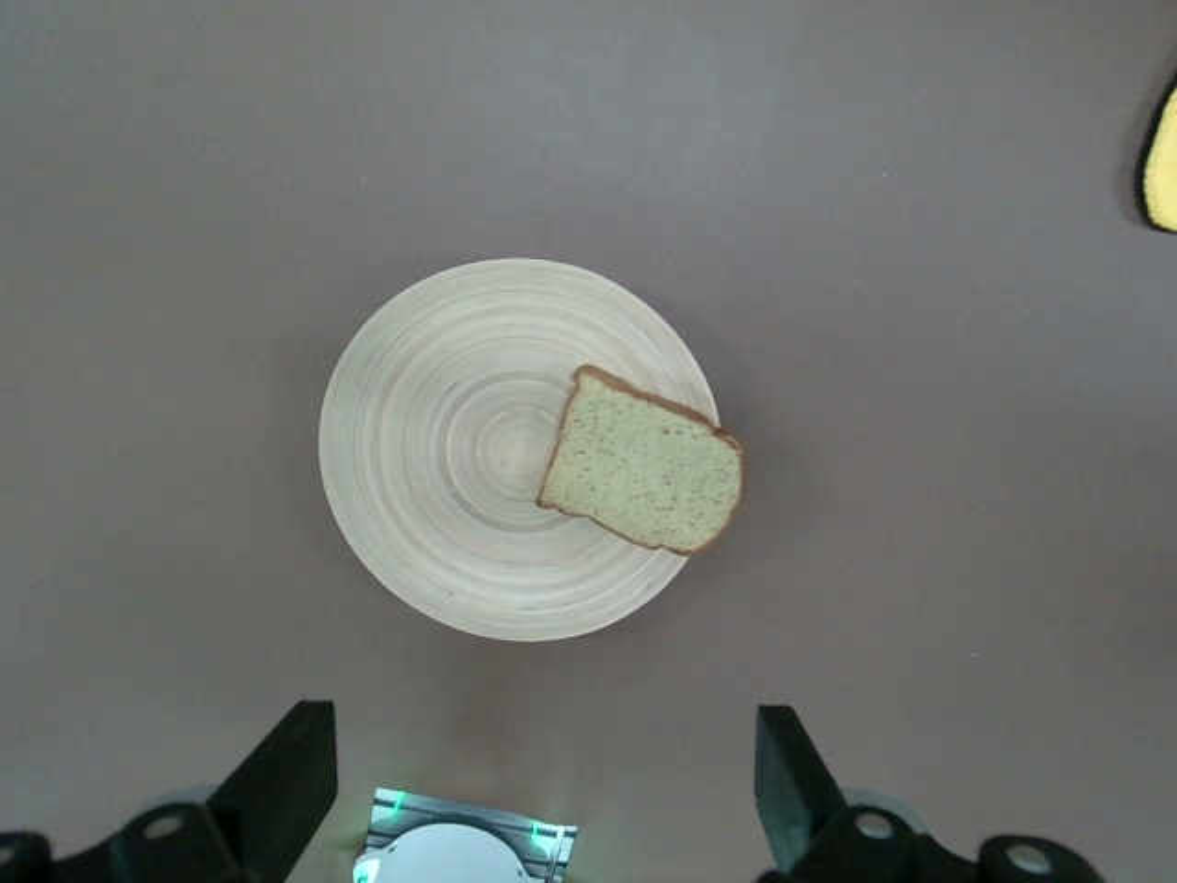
Tell me the distance from the viewpoint to the plate. A rough figure will do.
Answer:
21 inches
Planning a pinch grasp on the bread slice located at <644, 464>: how wide is it? A rough figure will do.
Answer:
6 inches
I want to know how far the bread slice located at <644, 464> is from the camera. A rough figure will do.
Answer:
21 inches
